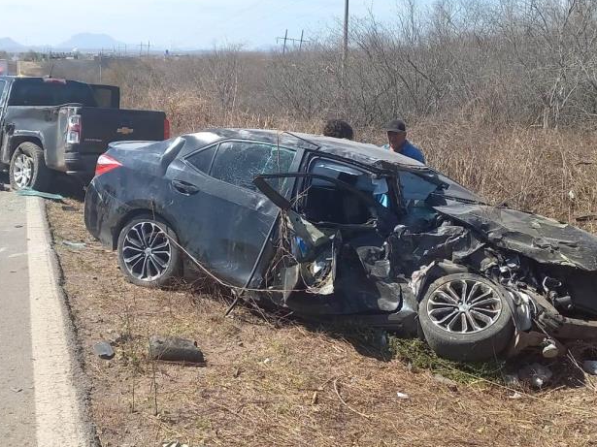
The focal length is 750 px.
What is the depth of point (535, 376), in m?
5.125
